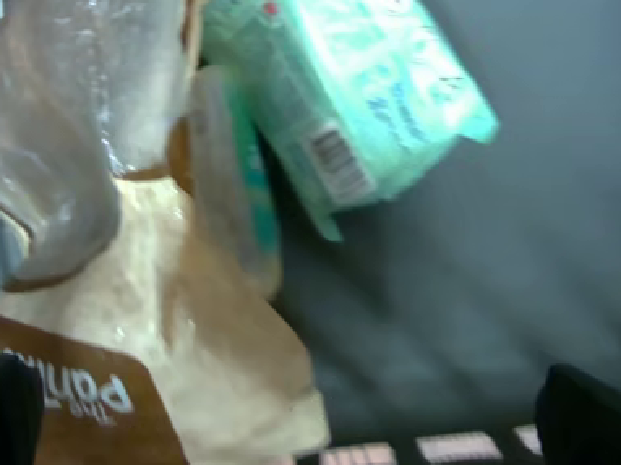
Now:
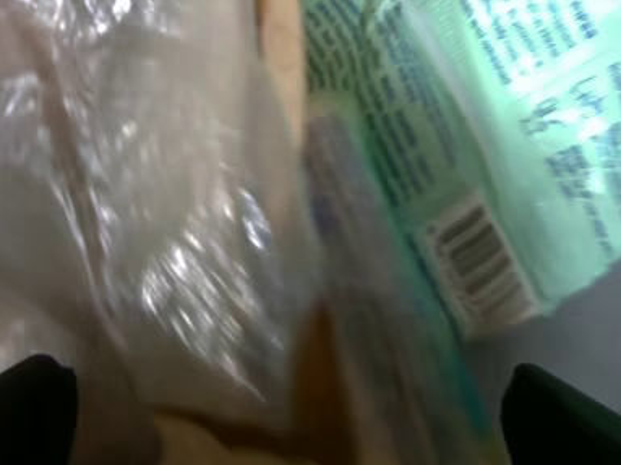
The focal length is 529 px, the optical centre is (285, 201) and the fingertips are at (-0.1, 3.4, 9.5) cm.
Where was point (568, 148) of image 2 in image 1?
[376, 94]
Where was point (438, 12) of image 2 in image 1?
[304, 28]
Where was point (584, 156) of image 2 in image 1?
[385, 98]
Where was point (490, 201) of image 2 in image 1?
[340, 124]
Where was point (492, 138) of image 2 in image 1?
[336, 91]
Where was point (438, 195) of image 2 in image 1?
[311, 120]
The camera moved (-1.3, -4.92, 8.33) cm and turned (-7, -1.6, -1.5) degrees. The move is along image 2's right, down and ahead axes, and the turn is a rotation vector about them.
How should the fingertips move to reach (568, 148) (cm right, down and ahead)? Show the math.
In image 1: (376, 94)
Lens distortion: small
With the camera's turn undone = (376, 94) rotated by (7, 1.6, 1.5) degrees = (398, 27)
Parallax in x = 398 - 568 = -170 px
Pixels from centre = 398 - 285 = 113 px
Depth = (focal length * move right - pixels from centre * move ahead) / parallax = (529 * (-1.3) - 113 * 8.33) / (-170) = (-687.7 - 941.29) / (-170) = -1628.99 / (-170) = 9.6 cm
Right of the camera = (x - centre x) * depth / focal length = (568 - 285) * 9.6 / 529 = 5.1 cm
Down from the camera = (y - centre y) * depth / focal length = (148 - 201) * 9.6 / 529 = -1.0 cm
Offset = (right, down, depth) - fingertips = (5.1, -1.0, 9.6) - (-0.1, 3.4, 9.5) = (5.2, -4.4, 0.1) cm
Would closing now pinch that exact spot? no
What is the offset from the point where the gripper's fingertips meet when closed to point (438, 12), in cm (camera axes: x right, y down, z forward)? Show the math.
In image 1: (304, 28)
Lens distortion: small
With the camera's turn undone = (304, 28) rotated by (7, 1.6, 1.5) degrees = (326, -46)
Parallax in x = 326 - 438 = -112 px
Pixels from centre = 326 - 285 = 41 px
Depth = (focal length * move right - pixels from centre * move ahead) / parallax = (529 * (-1.3) - 41 * 8.33) / (-112) = (-687.7 - 341.53) / (-112) = -1029.23 / (-112) = 9.2 cm
Right of the camera = (x - centre x) * depth / focal length = (438 - 285) * 9.2 / 529 = 2.7 cm
Down from the camera = (y - centre y) * depth / focal length = (12 - 201) * 9.2 / 529 = -3.3 cm
Offset = (right, down, depth) - fingertips = (2.7, -3.3, 9.2) - (-0.1, 3.4, 9.5) = (2.8, -6.7, -0.3) cm
Would closing now pinch that exact spot? no
